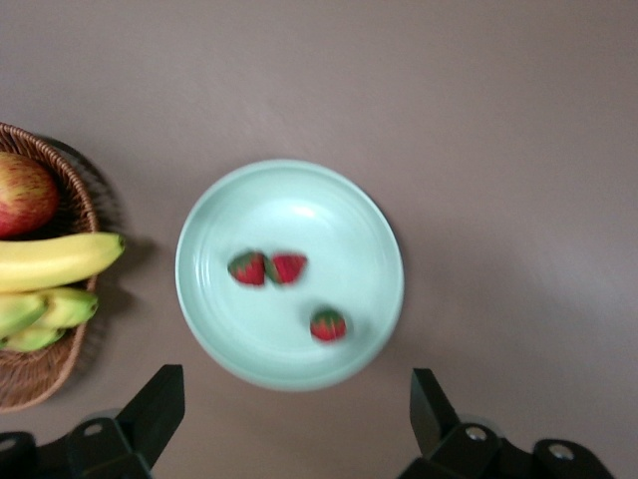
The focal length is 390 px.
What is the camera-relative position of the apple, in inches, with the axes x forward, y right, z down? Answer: 12.0, -9.4, -1.6
